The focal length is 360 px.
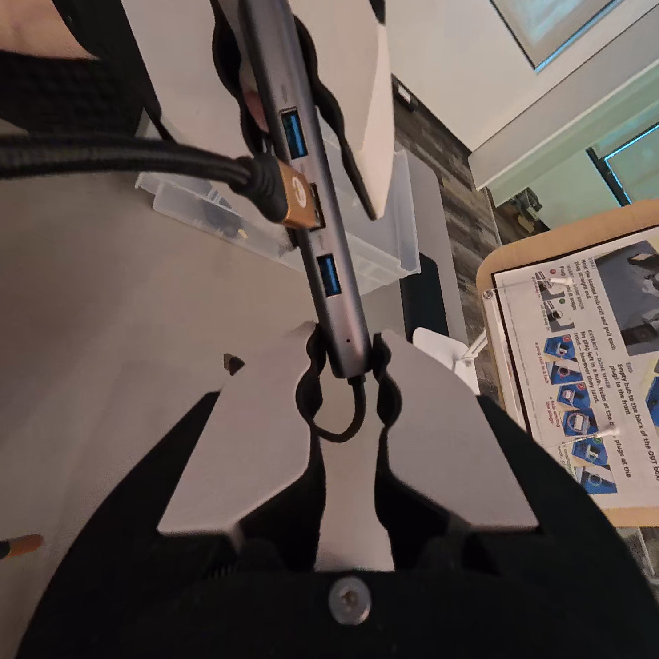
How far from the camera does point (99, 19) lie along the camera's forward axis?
12.2cm

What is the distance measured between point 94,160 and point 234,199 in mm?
64

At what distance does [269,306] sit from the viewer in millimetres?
407

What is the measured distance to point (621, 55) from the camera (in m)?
2.485

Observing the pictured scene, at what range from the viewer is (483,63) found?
2.712 m

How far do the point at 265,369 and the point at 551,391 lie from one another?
1.262 feet

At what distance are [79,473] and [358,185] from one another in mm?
271

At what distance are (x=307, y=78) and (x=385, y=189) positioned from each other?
38mm

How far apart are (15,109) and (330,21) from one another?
0.327 m

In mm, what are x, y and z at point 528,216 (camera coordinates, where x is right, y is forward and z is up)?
(2136, 3743, 1184)

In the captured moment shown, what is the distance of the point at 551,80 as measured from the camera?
281.0 centimetres

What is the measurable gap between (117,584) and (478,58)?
3490 mm

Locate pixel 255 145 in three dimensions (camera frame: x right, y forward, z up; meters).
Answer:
(-0.023, 0.119, 0.057)

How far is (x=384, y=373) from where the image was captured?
10.3 centimetres

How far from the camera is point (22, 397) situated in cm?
25.5

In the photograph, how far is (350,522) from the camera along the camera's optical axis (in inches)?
14.34

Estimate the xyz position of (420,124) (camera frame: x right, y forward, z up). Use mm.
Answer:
(745, 2924, 1616)

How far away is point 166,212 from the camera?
37.0 cm
